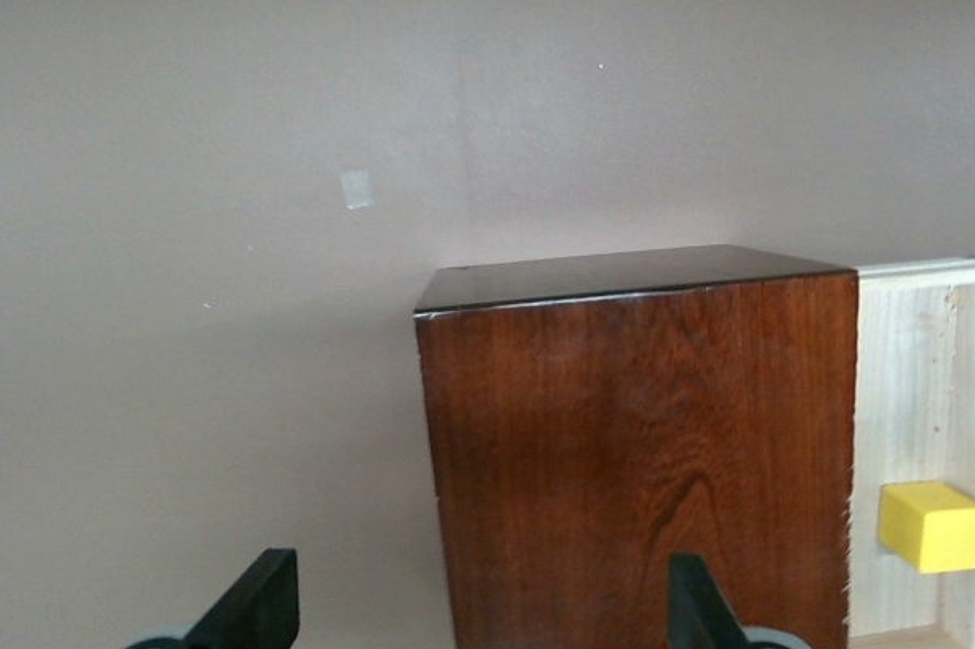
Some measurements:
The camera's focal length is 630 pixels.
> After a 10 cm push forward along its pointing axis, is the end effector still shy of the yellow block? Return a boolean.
true
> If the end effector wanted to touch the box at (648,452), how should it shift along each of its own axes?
The gripper should go 8.4 cm to the right, 2.9 cm down and 20.7 cm forward.
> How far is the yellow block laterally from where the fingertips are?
Best guess: 30.7 cm to the right.
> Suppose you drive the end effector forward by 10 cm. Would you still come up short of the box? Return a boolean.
true
